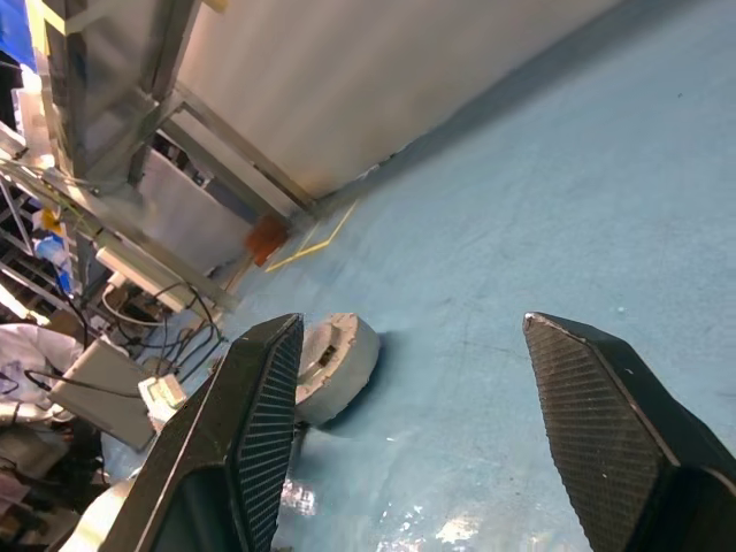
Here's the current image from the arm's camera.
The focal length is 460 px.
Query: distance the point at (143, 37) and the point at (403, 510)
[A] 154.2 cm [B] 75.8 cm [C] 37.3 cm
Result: B
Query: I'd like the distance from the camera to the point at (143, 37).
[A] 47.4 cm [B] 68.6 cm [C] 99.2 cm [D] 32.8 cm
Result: B
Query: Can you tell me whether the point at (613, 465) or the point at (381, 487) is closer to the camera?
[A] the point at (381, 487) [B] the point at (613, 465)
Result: B
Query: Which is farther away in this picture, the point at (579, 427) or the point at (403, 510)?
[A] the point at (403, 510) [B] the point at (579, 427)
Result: A
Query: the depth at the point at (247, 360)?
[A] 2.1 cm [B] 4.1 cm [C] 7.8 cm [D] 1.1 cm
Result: C
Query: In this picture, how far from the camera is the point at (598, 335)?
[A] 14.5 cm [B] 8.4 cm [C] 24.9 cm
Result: B
